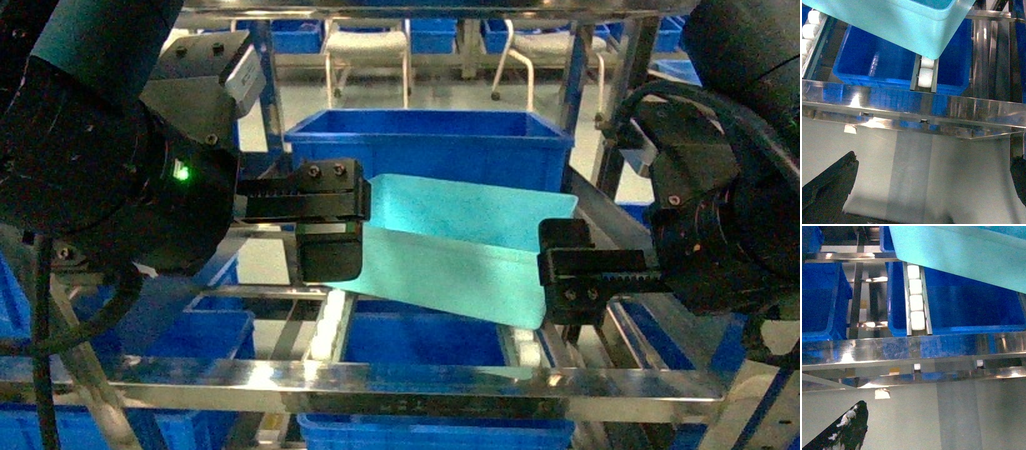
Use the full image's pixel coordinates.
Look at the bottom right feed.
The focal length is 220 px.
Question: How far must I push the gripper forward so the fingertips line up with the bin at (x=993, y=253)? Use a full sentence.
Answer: In the pointing direction, the distance still to close between the jaws and the bin at (x=993, y=253) is 0.290 metres.

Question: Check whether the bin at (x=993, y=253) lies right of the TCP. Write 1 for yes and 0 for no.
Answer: 1

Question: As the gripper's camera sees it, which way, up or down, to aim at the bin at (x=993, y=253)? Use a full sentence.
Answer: In the gripper's camera frame, the direction toward the bin at (x=993, y=253) is up.

